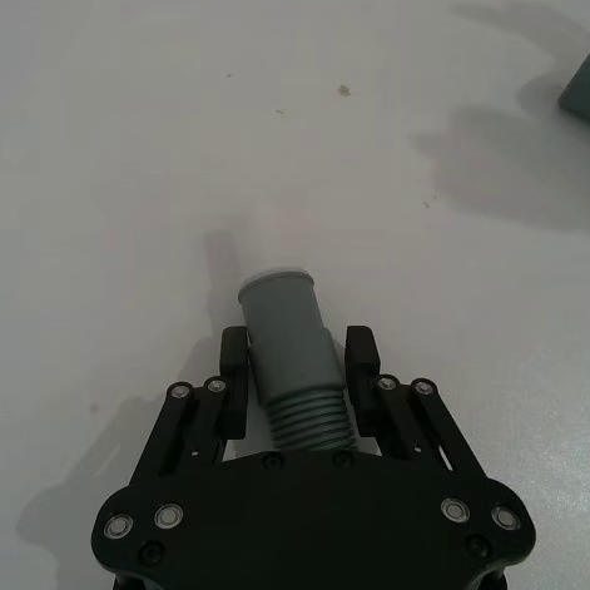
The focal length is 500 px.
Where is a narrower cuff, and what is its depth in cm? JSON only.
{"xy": [283, 317], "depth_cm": 15.2}
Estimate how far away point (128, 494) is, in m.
0.100
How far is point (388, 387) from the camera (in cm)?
14.4
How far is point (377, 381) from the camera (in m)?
0.148
